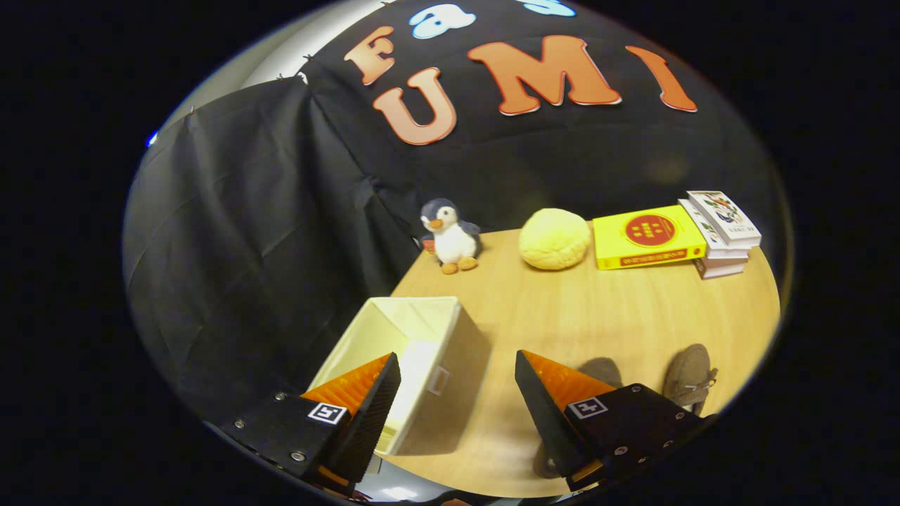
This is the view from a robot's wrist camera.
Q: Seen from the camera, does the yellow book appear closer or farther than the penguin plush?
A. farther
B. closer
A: B. closer
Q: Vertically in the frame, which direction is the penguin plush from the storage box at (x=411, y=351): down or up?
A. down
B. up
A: B. up
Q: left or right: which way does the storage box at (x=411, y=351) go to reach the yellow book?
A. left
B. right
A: B. right
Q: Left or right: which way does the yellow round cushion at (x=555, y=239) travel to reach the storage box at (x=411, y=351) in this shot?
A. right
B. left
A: B. left
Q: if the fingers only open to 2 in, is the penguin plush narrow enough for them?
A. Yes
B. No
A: B. No
